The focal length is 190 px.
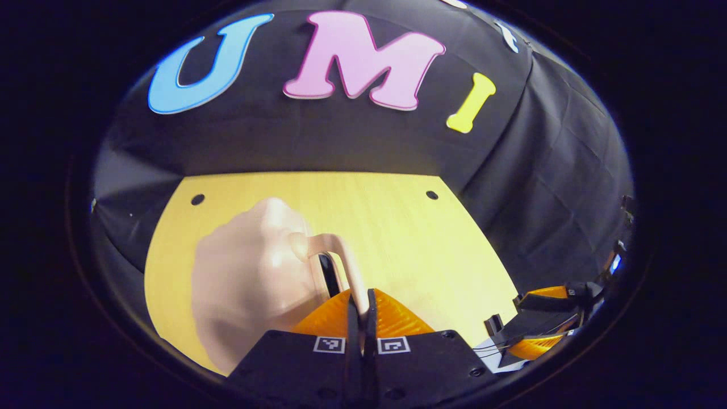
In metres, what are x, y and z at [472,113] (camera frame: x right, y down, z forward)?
(0.384, -0.375, 0.472)

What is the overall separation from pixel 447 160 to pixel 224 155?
0.829 metres

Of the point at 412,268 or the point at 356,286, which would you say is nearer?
the point at 356,286

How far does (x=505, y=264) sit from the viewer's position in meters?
0.677

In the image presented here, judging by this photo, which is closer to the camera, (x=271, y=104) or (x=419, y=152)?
(x=271, y=104)

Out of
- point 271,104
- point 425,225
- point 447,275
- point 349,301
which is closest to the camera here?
point 349,301

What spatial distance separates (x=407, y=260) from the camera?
466mm

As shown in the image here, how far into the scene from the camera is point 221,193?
1.510 ft

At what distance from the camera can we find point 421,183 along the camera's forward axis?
741 mm

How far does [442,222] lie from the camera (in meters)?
0.612

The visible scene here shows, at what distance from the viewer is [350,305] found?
0.344ft

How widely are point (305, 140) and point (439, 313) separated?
25.62 inches

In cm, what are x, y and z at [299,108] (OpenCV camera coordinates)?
(-16.3, -28.9, 37.8)

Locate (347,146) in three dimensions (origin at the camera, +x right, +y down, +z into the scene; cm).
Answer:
(-4.8, -21.8, 54.1)

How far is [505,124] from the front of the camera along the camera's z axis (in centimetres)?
53.8

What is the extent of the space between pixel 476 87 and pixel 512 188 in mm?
619

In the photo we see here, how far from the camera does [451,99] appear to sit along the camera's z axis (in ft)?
1.389

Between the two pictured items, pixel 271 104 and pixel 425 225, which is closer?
pixel 271 104

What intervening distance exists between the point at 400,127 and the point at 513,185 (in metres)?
0.706

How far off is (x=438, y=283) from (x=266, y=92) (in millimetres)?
715

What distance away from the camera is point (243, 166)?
0.490 meters

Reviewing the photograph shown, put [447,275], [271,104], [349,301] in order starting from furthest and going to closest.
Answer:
[447,275]
[271,104]
[349,301]

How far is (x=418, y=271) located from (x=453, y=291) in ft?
0.420
